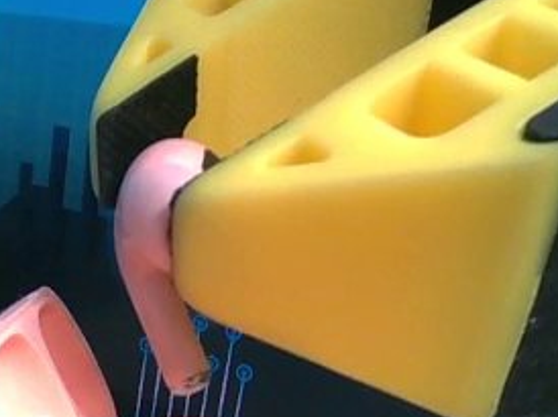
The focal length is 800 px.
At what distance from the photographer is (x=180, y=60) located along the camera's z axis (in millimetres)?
103

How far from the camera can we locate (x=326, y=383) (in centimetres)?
75.7

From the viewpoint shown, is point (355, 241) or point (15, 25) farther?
point (15, 25)

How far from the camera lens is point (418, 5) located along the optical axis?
124mm

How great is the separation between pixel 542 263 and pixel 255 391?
725mm

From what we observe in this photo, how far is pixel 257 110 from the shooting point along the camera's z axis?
0.112 m

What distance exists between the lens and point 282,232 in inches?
3.17

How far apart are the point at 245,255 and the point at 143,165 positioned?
0.017 meters

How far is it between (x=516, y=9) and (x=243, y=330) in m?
0.045

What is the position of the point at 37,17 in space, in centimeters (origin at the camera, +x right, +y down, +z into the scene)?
(-25.0, -19.7, 82.0)

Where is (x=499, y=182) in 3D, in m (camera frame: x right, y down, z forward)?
(0.020, -0.002, 0.075)

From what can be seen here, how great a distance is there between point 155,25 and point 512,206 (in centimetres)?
5.7

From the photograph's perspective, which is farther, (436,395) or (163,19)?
(163,19)

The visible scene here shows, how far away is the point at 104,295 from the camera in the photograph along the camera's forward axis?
827 mm

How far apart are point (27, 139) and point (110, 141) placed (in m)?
0.780

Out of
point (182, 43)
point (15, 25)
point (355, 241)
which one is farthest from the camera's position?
point (15, 25)

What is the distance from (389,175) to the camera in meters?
0.077

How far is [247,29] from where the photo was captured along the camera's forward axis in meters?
0.107

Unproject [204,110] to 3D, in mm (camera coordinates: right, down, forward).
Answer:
(-10, -13, 106)

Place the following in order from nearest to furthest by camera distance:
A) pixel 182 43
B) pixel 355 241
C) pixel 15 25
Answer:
pixel 355 241 < pixel 182 43 < pixel 15 25

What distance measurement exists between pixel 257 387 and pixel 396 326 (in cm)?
71.6

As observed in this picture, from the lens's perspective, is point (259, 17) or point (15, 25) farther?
point (15, 25)

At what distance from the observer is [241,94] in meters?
0.109
